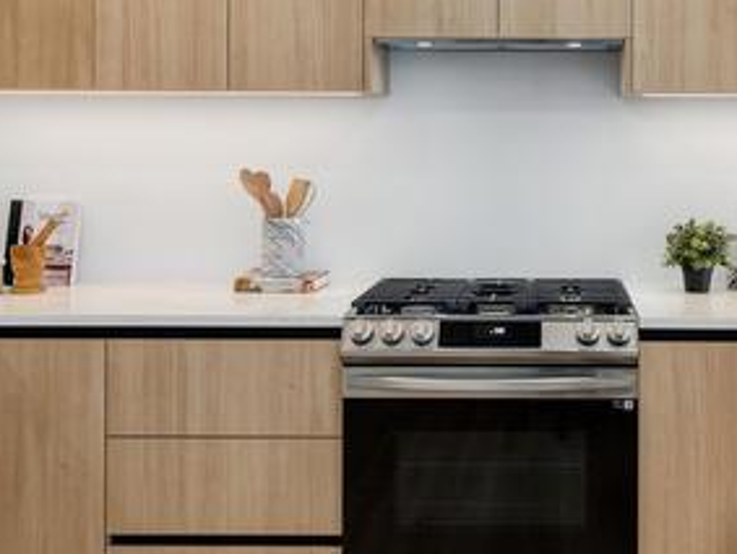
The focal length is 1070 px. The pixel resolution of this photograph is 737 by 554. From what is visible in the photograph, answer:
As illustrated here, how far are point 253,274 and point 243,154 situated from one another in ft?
1.32

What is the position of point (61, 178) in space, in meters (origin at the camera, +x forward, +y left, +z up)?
(3.45, 0.92, 0.31)

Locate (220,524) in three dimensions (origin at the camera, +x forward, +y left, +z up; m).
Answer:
(2.86, 0.36, -0.61)

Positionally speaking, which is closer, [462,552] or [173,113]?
[462,552]

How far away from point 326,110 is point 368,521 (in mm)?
1236

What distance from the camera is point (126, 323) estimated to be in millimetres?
2839

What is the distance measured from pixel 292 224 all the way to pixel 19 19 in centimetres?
93

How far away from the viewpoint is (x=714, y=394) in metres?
2.63

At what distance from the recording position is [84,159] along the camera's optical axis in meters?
3.44

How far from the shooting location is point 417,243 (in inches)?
130

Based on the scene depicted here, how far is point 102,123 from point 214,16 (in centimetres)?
62

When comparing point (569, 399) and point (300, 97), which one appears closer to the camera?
point (569, 399)

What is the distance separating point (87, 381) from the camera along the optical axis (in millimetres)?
2868

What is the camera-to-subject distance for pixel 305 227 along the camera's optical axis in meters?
3.36

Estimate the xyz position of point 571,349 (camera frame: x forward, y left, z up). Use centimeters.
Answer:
(263, -50, -18)

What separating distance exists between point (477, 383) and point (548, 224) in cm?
75

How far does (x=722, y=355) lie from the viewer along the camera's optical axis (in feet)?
8.59

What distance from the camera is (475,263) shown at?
3.28 m

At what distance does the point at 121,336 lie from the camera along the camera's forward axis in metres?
2.85

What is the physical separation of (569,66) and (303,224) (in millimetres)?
939
